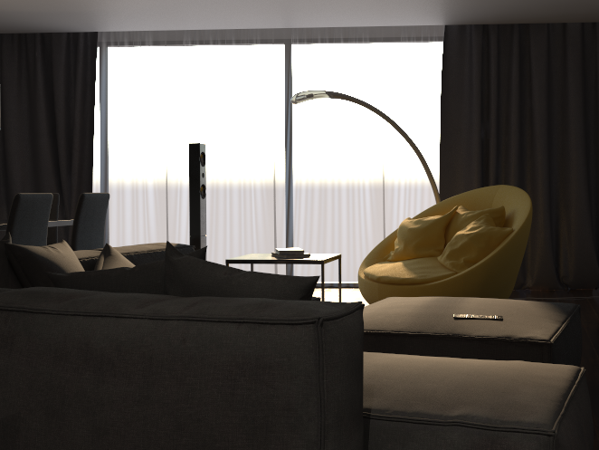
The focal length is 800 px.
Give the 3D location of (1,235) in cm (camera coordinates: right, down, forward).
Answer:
(-291, 10, 837)

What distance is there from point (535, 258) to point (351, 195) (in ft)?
6.26

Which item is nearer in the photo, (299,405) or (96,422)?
(299,405)

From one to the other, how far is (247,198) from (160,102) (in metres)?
1.31

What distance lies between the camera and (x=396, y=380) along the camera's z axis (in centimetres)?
229

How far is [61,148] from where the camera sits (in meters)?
8.25

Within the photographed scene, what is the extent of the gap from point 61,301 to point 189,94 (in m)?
6.20

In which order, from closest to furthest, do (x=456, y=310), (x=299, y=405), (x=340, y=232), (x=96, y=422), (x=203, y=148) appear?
(x=299, y=405)
(x=96, y=422)
(x=456, y=310)
(x=203, y=148)
(x=340, y=232)

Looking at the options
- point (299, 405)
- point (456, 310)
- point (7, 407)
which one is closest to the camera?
point (299, 405)

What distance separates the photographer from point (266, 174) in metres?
8.08

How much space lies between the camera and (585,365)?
4226mm

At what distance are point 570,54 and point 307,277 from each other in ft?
18.7

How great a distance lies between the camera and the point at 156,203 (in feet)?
27.3

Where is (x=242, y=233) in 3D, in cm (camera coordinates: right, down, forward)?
(-56, 8, 816)

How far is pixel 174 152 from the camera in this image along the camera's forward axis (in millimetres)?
8257

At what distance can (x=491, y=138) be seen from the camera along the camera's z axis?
7288 millimetres

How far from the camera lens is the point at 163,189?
8.28 meters

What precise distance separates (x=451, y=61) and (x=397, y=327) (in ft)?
15.2

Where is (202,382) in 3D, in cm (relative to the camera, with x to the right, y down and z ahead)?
(-22, 36, 192)

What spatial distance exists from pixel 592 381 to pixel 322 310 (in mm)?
2482

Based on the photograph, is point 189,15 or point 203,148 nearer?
point 203,148

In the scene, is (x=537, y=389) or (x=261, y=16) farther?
(x=261, y=16)

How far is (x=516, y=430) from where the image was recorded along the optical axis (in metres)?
1.92
